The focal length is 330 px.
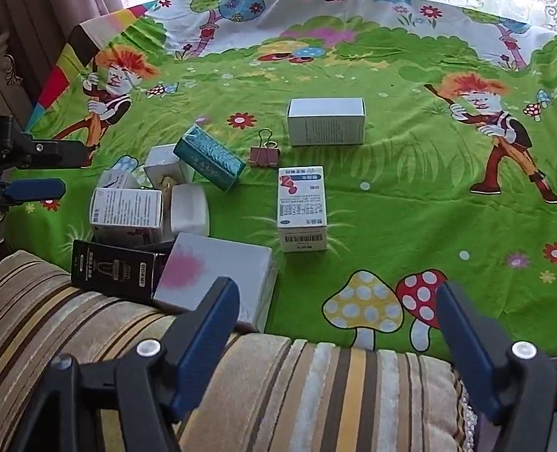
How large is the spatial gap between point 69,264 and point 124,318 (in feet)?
0.518

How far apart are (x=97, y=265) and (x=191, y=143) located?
146mm

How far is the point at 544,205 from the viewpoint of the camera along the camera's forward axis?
27.5 centimetres

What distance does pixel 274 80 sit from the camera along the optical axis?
0.465 m

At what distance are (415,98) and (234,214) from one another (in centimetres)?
28.7

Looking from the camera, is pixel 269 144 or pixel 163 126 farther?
pixel 163 126

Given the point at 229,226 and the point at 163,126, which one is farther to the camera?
the point at 163,126

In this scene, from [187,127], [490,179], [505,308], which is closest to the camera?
[505,308]

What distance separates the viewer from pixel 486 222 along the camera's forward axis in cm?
28.0

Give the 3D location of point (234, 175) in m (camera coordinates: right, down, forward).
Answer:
(-0.044, -0.049, 0.327)

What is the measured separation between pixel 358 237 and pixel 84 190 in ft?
1.134

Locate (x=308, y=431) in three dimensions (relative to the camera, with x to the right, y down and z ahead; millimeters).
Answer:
(11, 109, 152)

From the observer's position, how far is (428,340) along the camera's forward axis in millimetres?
234

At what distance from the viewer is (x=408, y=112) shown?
385 millimetres

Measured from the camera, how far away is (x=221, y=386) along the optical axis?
6.88 inches

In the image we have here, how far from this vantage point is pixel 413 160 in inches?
13.29

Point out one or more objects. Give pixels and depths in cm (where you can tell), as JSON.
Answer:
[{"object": "pink-blot box", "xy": [219, 273]}, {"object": "striped cushion", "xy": [279, 424], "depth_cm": 15.5}, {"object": "white box", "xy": [327, 121], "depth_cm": 33.9}]

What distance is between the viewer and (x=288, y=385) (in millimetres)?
179
